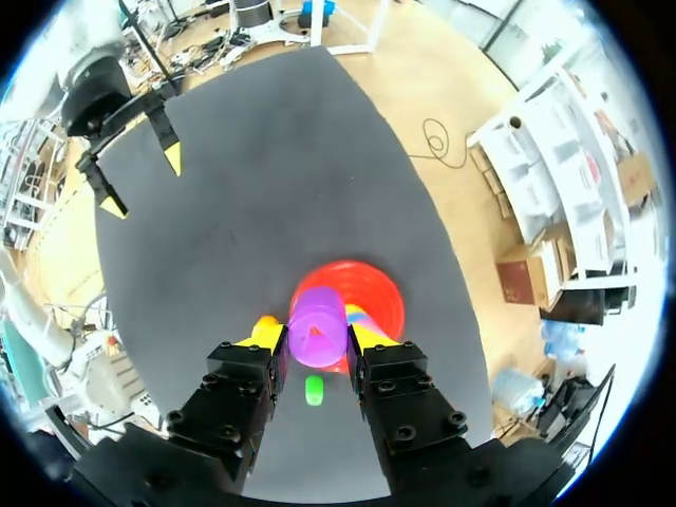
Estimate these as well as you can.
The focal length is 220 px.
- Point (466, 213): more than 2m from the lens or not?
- No
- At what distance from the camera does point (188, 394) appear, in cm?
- 30.0cm
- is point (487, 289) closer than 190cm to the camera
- Yes
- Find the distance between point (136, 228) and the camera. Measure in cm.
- 32.4cm
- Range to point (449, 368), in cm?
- 32.6cm
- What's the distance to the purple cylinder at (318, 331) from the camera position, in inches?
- 4.1in
